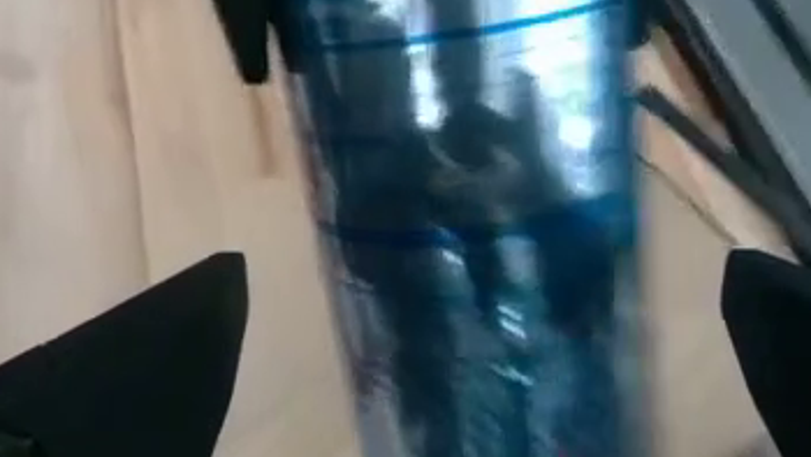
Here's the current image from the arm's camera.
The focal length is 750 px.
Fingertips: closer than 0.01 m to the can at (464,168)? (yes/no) No
